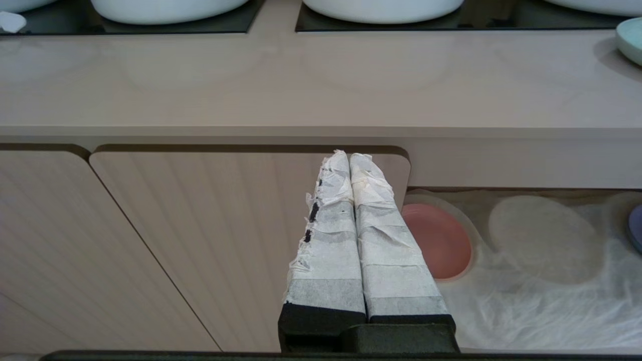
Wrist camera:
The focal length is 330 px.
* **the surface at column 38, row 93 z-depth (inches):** 17.0
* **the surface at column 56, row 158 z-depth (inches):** 15.8
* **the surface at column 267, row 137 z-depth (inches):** 14.5
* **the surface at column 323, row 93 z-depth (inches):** 15.8
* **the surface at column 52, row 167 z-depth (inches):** 16.3
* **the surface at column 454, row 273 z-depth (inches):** 26.5
